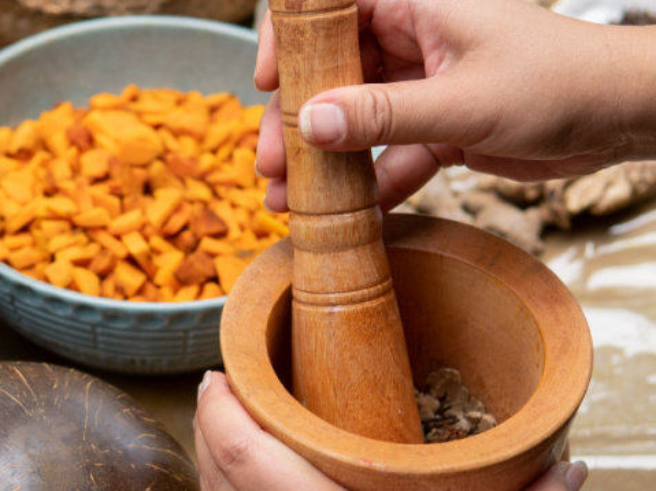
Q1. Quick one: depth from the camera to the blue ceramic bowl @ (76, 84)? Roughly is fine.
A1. ~72 centimeters

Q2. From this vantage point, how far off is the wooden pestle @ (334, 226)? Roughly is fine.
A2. ~50 centimeters

